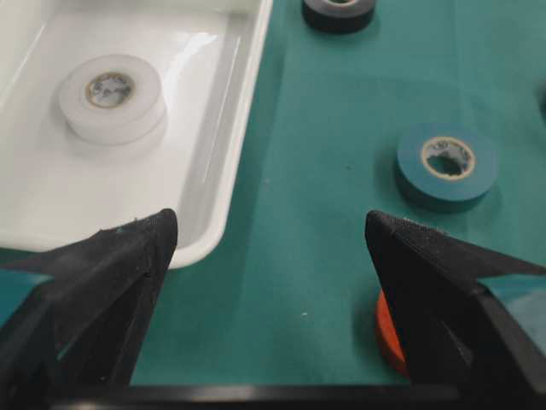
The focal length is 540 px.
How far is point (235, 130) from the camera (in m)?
0.365
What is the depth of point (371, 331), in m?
0.337
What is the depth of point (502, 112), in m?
0.431
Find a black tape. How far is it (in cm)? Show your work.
Position in the image: (328, 16)
Endpoints: (304, 16), (372, 16)
Size in the image = 372 - 304 = 68 px
Real size ≈ 6.0 cm
Distance from the camera = focal length × real size / size in the image = 540 × 6.0 / 68 = 47.6 cm
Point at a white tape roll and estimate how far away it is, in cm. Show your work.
Position in the image: (111, 98)
Endpoints: (62, 110), (161, 90)
Size in the image = √((161 - 62)² + (110 - 90)²) = 101 px
Real size ≈ 7.3 cm
Distance from the camera = focal length × real size / size in the image = 540 × 7.3 / 101 = 39.0 cm
